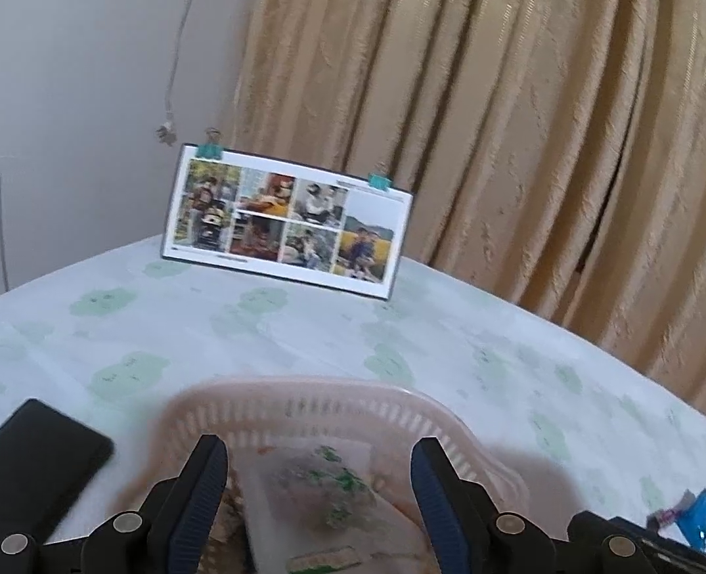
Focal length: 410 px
How much farther pixel x=95, y=100 is than pixel x=111, y=379 from the camera: 0.445 m.
How much farther pixel x=298, y=62 is than pixel x=150, y=518 from the camera: 0.953 m.
How much farther pixel x=389, y=293 is than pixel x=610, y=511 from the camera: 0.251 m.
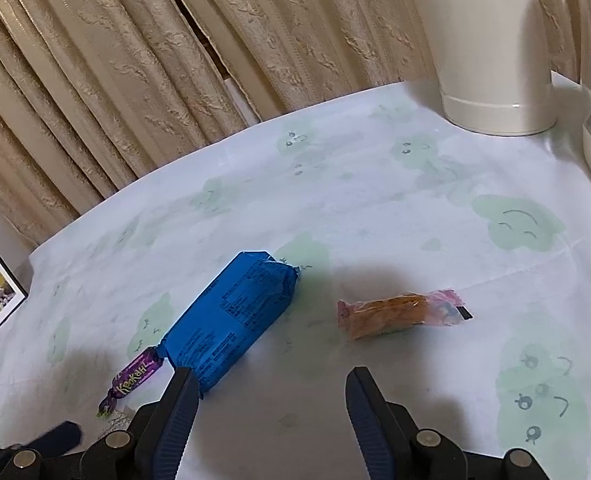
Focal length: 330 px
How much farther pixel x=204, y=125 is than pixel x=152, y=421 from the camera: 0.722 m.
How much farther pixel x=87, y=256 is than pixel x=184, y=390 from the camera: 0.319 m.
How much farther pixel x=114, y=48 is than pixel x=432, y=351 from the camera: 0.548 m.
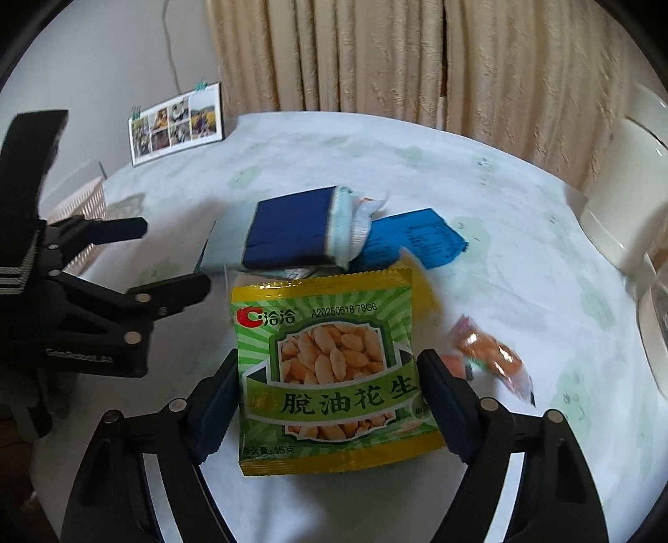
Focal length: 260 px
How much farther pixel x=306, y=413 is than pixel x=188, y=461 from the camera: 0.042 m.
How much farther pixel x=498, y=131 is than pixel x=173, y=160 from the camera: 0.145 m.
How much farther pixel x=267, y=251 is than pixel x=380, y=470 from the camera: 0.053 m.
